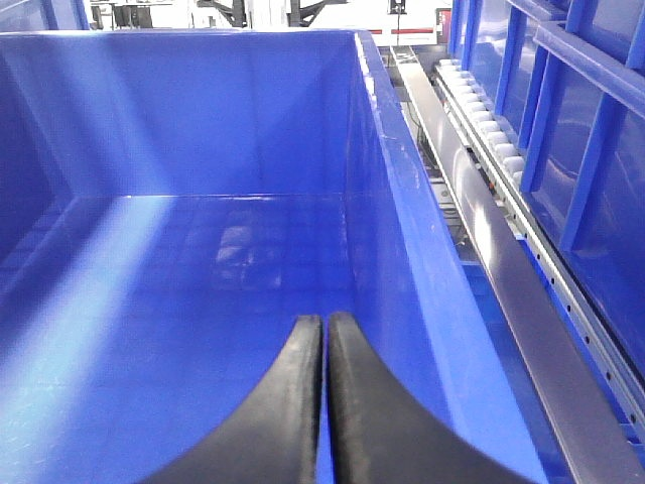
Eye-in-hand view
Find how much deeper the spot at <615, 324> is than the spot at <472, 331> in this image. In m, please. 0.229 meters
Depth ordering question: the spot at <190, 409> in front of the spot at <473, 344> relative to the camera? no
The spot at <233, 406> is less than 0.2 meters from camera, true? no
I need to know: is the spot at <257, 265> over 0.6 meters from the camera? no
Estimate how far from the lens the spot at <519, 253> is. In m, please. 0.410 meters
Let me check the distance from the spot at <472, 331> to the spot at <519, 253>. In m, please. 0.289 meters
